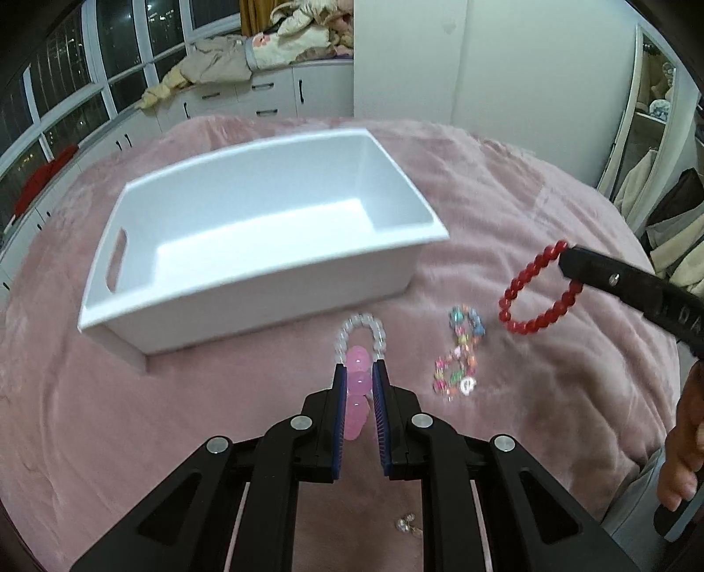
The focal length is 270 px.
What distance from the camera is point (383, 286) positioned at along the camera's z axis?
234 mm

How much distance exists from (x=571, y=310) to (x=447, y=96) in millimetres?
927

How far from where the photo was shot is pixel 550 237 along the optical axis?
0.906 feet

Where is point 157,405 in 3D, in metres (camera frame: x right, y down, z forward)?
(-0.181, 0.095, 0.187)

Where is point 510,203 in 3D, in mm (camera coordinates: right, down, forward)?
(215, -138, 310)

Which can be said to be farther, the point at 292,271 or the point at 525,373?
the point at 525,373

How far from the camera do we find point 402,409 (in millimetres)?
82

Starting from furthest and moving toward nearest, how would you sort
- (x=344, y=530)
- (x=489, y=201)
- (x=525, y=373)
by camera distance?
1. (x=489, y=201)
2. (x=525, y=373)
3. (x=344, y=530)

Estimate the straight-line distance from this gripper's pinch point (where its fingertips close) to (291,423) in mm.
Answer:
60

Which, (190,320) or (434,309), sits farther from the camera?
(434,309)

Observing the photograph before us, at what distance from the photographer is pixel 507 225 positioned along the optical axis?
28.0cm

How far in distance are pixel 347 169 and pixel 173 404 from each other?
0.311 metres

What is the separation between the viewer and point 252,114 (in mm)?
1178

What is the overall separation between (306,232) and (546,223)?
12.84 inches

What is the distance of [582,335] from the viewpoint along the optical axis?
21.4 centimetres

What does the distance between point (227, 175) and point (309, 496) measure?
312 millimetres

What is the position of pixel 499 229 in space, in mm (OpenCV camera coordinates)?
(172, -88, 280)

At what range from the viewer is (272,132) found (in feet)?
1.458

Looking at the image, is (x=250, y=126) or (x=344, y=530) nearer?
(x=344, y=530)

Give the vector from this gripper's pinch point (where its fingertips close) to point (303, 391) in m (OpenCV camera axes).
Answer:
(-0.041, 0.037, 0.078)

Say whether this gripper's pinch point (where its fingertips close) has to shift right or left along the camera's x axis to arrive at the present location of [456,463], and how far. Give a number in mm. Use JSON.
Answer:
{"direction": "right", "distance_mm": 25}

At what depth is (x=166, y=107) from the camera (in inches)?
41.93

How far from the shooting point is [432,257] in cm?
27.9

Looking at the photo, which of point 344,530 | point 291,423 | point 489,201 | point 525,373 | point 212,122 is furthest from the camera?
point 212,122

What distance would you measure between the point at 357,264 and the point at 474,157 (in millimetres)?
337

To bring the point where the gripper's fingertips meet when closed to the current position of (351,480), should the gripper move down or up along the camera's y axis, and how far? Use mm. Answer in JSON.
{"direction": "down", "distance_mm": 100}

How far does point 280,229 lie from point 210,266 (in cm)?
9.3
